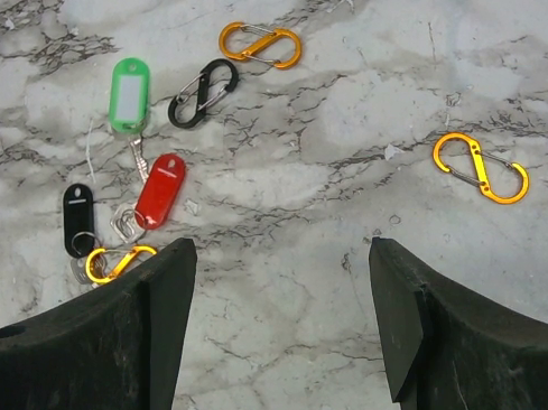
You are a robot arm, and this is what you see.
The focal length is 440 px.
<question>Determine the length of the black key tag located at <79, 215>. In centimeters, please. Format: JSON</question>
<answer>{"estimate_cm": 5}</answer>
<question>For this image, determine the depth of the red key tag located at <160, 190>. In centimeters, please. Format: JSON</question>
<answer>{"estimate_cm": 27}</answer>
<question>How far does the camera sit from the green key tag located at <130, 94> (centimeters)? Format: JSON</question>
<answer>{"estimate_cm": 28}</answer>
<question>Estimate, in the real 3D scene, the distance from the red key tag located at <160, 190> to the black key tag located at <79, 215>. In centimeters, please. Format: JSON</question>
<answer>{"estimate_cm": 6}</answer>
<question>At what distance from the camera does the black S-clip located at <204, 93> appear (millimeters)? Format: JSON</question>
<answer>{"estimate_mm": 265}</answer>
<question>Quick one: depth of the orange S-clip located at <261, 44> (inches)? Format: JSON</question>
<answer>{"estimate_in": 10}</answer>
